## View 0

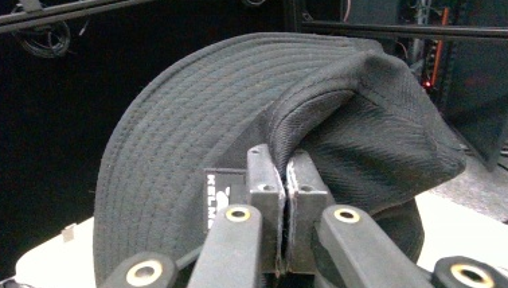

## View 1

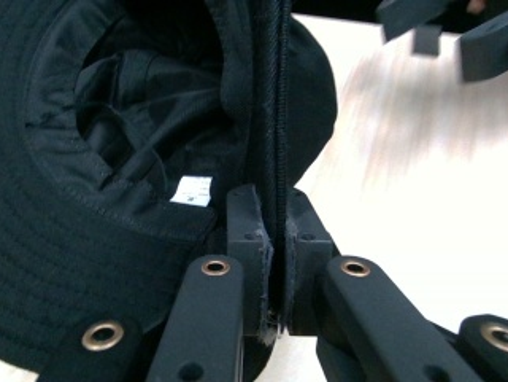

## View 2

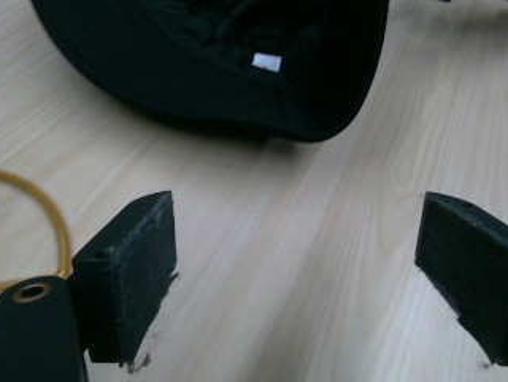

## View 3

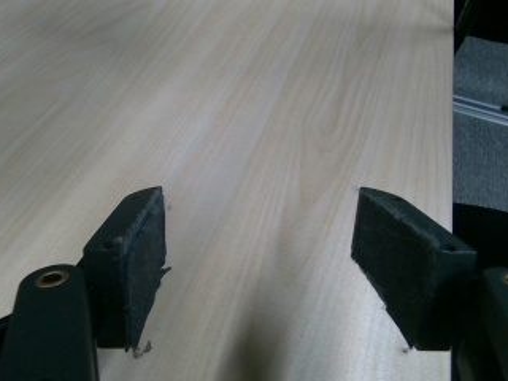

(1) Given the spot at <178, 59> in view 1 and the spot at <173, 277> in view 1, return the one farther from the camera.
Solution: spot at <178, 59> in view 1
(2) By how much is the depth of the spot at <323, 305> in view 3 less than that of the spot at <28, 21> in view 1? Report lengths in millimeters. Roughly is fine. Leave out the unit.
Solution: 75
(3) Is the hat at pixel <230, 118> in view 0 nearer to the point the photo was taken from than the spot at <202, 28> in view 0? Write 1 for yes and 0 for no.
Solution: 1
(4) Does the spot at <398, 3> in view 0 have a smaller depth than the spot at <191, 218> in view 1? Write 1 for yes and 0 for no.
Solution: 0
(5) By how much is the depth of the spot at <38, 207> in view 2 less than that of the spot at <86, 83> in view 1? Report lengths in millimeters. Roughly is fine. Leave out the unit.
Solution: 29
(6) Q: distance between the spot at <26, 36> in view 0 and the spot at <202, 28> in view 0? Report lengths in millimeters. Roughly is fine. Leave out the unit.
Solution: 623
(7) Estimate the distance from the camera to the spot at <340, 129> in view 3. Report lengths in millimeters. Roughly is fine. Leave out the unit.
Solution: 208
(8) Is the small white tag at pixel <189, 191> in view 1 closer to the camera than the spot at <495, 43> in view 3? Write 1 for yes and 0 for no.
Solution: 1
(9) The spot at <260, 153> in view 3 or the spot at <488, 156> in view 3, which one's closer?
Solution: spot at <260, 153> in view 3
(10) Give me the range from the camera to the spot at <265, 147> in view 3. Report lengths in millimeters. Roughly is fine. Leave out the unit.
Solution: 195
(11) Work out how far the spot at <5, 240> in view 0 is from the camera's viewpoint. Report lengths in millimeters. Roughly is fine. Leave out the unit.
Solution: 1022
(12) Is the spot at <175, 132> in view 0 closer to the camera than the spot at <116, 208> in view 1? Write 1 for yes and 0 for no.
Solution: 1
